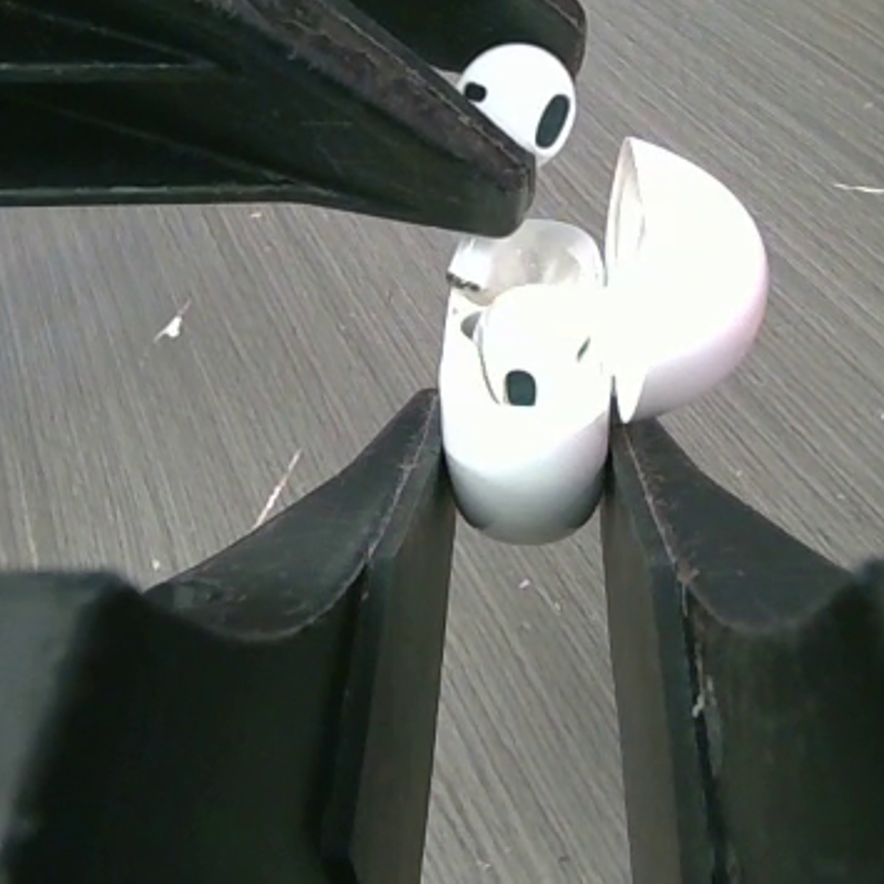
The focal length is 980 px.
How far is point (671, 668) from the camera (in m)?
0.064
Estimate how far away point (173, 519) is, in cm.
34.1
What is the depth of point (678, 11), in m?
0.512
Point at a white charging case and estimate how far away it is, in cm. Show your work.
Position in the image: (673, 292)
Edge pixels: (448, 459), (719, 184)
Apparent size = sqrt((719 - 448)^2 + (459 - 184)^2) = 386 px
Physical size ≈ 4.8 cm
Distance = focal length * physical size / apparent size = 980 * 4.8 / 386 = 12.2 cm
